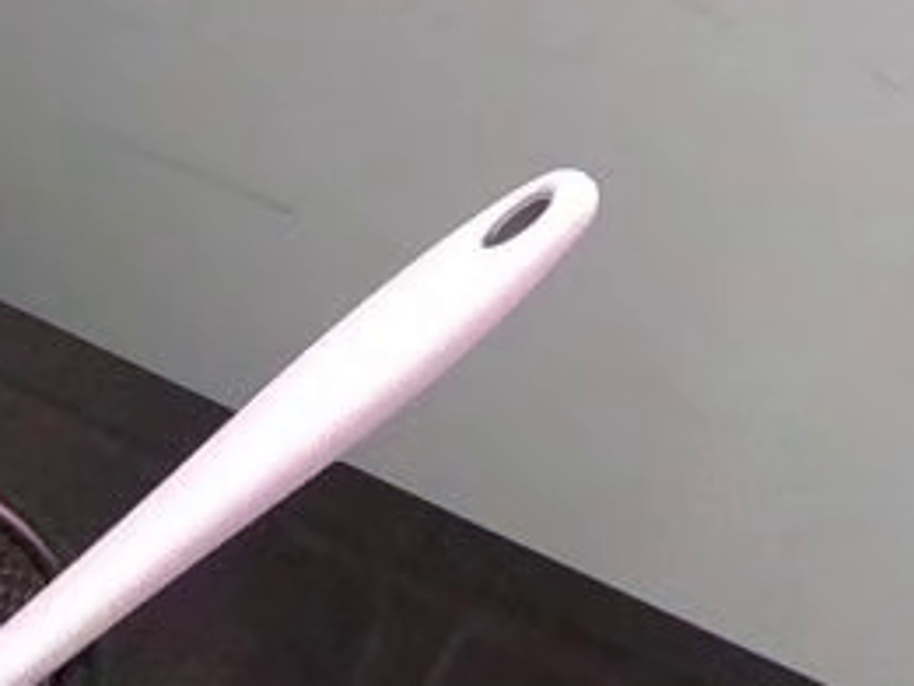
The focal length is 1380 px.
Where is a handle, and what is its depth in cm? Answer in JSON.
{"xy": [418, 323], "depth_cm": 17.7}
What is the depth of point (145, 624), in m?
0.355
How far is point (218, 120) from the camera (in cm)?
75.5
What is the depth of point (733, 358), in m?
0.716
